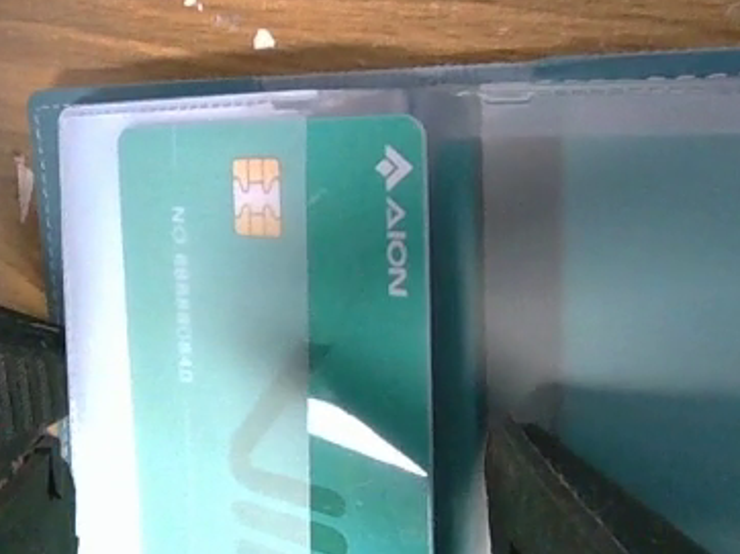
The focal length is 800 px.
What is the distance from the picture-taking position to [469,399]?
0.104 m

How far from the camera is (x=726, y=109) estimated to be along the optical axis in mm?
85

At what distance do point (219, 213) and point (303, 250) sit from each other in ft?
0.051

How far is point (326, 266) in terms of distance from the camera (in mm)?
105

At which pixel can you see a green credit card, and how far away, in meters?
(274, 319), 0.111 meters

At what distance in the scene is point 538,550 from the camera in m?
0.088

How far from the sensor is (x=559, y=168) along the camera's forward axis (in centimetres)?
9.4

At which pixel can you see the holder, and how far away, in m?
(683, 234), 0.089 m

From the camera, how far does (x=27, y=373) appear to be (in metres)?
0.140

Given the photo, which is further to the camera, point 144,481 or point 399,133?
point 144,481

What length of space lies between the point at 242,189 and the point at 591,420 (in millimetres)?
53

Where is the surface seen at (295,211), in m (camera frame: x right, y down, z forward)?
(-0.010, -0.009, 0.106)

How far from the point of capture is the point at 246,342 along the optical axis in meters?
0.114

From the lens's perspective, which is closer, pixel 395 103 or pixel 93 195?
pixel 395 103

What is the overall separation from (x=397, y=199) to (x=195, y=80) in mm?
52

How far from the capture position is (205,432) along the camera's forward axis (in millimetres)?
122

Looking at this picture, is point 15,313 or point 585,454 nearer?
point 585,454

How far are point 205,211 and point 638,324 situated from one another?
5.9 cm

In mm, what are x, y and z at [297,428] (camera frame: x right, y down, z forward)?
(-10, 21, 112)
